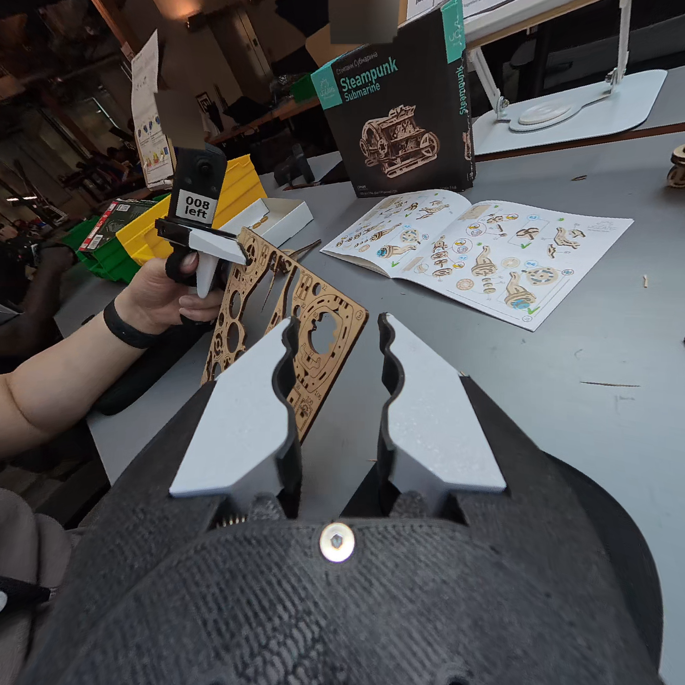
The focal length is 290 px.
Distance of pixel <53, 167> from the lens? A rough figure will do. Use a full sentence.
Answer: From the viewpoint of this photo, pixel <53, 167> is 461 centimeters away.
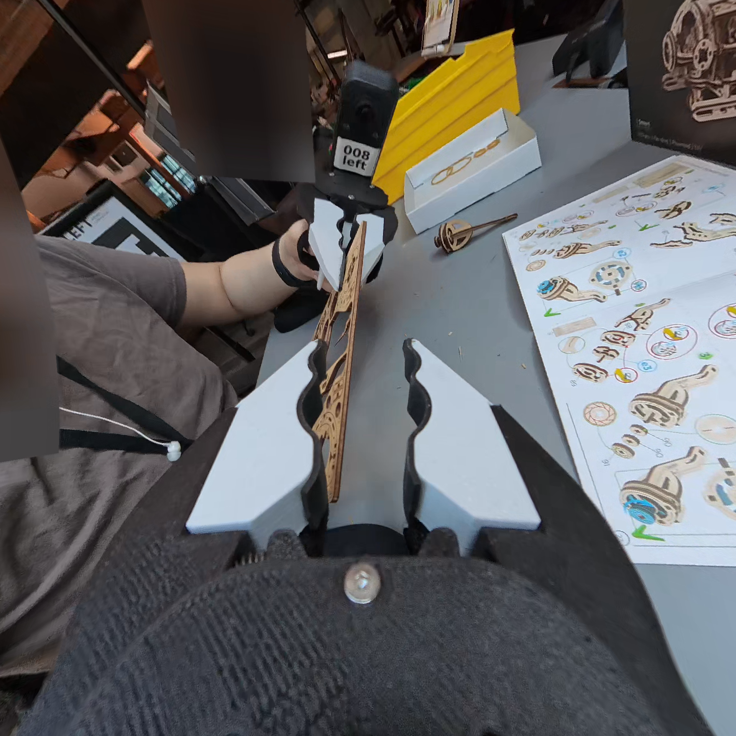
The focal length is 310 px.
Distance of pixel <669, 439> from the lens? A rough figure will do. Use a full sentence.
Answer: From the viewpoint of this photo, pixel <669, 439> is 15 centimeters away.
